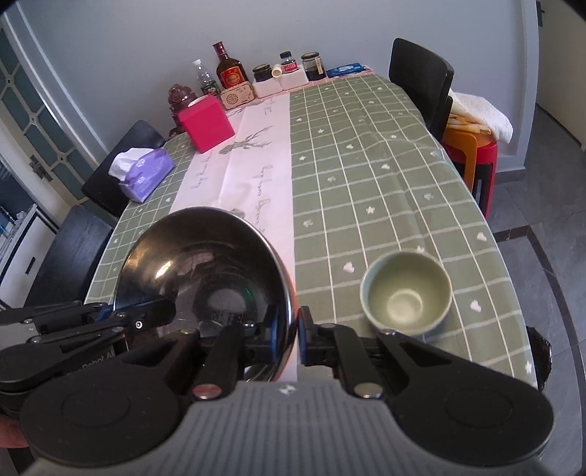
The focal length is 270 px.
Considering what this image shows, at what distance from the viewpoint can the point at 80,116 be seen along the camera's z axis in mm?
944

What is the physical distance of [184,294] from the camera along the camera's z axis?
18.2cm

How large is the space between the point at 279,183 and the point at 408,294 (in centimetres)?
32.1

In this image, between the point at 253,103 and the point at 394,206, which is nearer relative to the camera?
the point at 394,206

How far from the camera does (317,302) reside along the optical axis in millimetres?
346

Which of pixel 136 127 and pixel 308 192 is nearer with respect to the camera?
pixel 308 192

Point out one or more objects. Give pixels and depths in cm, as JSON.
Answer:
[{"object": "small green bowl", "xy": [405, 293], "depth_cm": 31.0}, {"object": "table", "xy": [366, 183], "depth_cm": 44.8}]

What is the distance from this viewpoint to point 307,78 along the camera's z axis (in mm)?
836

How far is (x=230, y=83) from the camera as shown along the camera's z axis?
0.86 metres

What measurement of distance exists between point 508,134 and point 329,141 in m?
0.72

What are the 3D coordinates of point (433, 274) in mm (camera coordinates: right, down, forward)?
(160, 31, 272)

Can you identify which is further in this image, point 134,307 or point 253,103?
point 253,103

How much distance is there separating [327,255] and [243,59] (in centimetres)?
87.2

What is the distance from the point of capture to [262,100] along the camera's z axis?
85.9 centimetres

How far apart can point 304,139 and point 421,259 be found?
0.43 m

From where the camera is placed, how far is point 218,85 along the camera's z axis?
895 mm

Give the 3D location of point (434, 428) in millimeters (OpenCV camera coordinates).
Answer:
(29, 36, 40)

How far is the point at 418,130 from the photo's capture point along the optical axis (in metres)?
0.49
